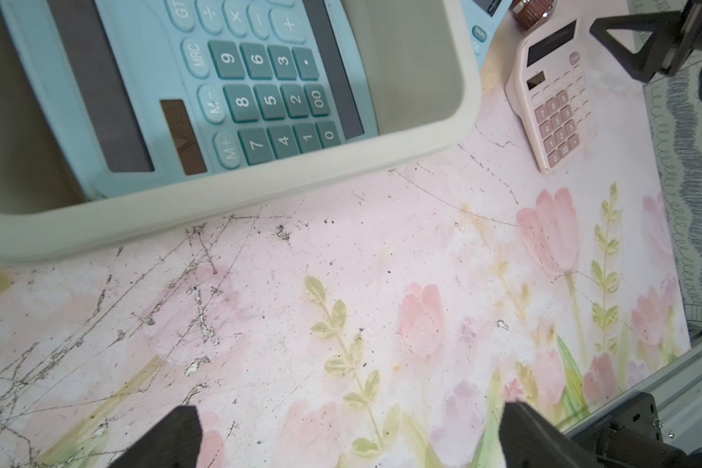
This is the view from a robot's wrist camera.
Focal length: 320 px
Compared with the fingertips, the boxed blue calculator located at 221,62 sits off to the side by 6.5 centimetres left.
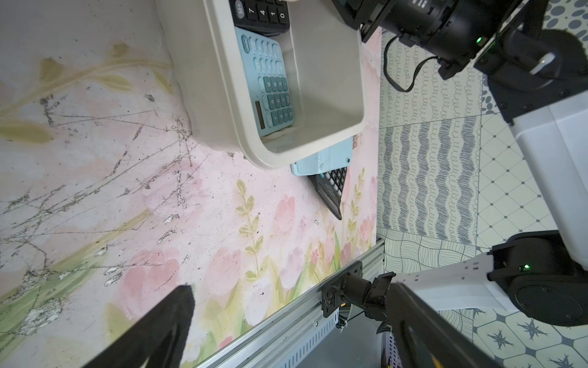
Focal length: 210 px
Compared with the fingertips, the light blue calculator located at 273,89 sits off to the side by 2.3 centimetres left.
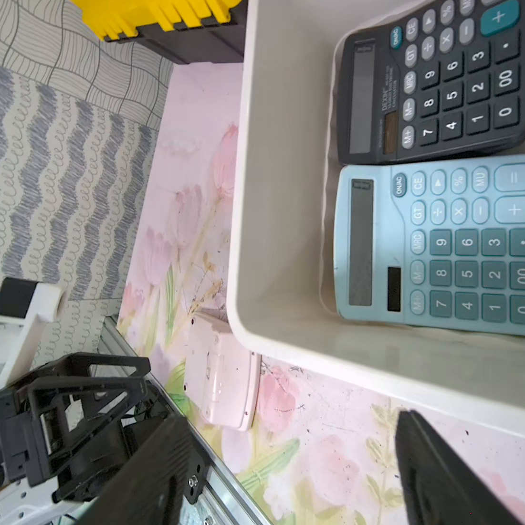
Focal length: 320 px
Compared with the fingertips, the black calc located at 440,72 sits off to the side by 11.5 centimetres right.
